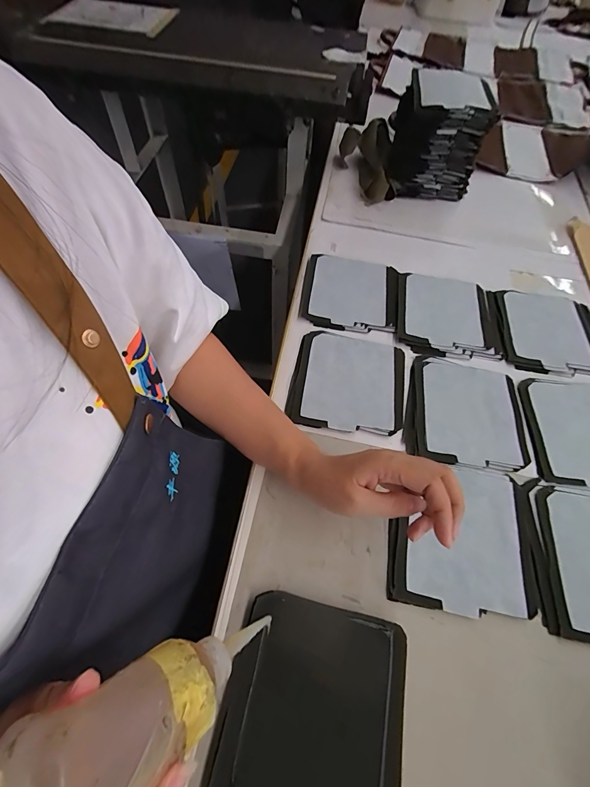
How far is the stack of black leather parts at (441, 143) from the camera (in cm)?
61.9
